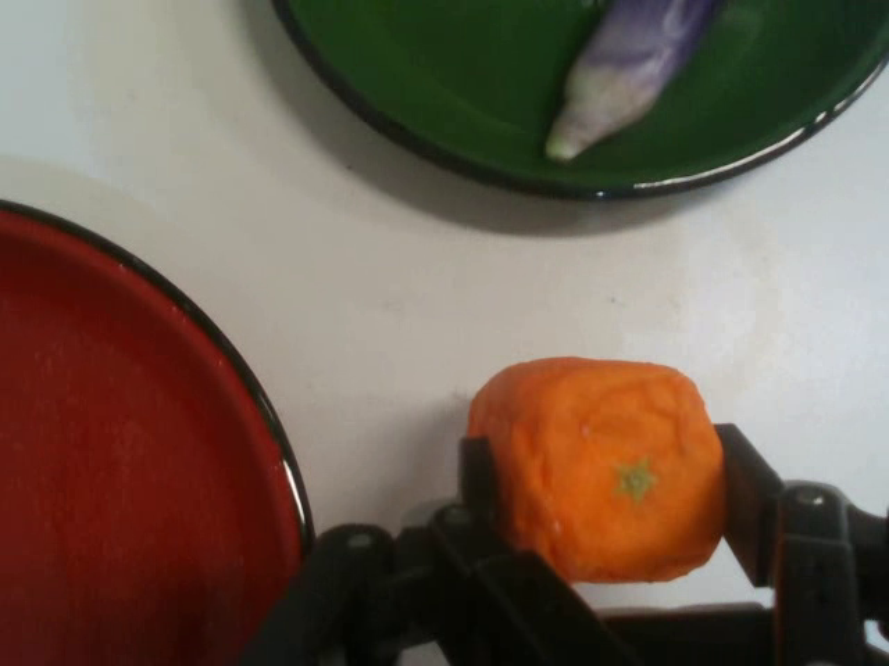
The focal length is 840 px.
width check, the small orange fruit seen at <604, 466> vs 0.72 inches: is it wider Yes.
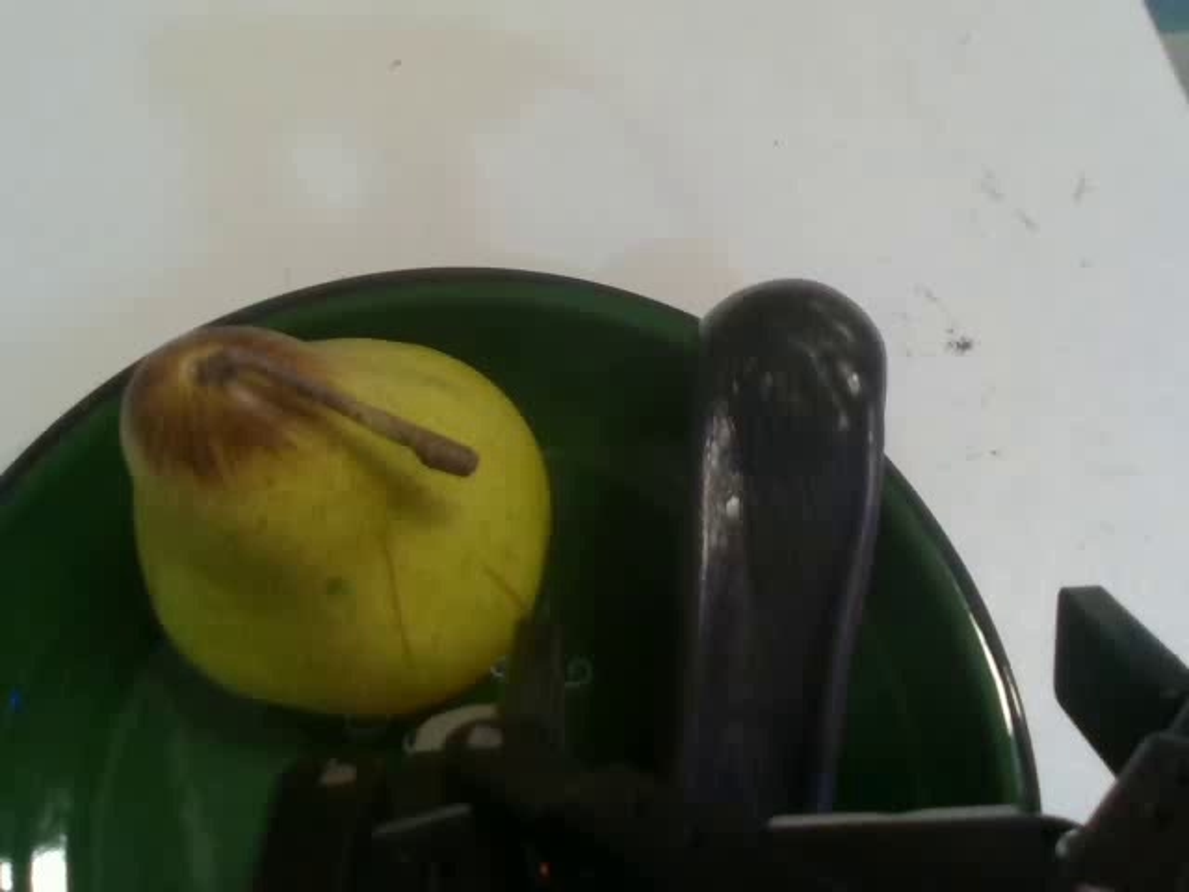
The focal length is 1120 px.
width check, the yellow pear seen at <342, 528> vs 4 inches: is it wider No.
